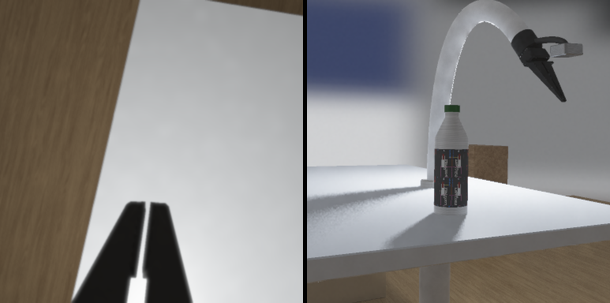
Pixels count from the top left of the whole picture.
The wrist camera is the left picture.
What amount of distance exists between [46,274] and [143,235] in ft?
3.56

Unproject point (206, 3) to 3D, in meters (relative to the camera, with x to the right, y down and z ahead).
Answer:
(0.060, -0.163, 0.311)

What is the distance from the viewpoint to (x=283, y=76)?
0.30 meters

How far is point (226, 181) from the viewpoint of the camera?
30.5 centimetres

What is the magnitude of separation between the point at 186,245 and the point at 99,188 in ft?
0.38

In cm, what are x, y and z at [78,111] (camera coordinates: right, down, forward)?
(-30.2, -16.5, 120.6)

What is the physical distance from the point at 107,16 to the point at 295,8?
0.74m

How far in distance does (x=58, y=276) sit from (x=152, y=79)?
3.751 feet

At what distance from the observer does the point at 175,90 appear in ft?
1.04

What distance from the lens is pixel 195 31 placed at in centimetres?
31.3

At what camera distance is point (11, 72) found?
1263 mm

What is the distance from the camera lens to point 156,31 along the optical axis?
321 millimetres

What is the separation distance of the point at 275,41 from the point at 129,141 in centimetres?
19.1

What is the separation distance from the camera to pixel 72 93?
121.1cm

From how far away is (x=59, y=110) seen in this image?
4.006 feet

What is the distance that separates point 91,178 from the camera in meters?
1.19

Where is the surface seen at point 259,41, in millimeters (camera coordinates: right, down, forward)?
(116, -118, 300)
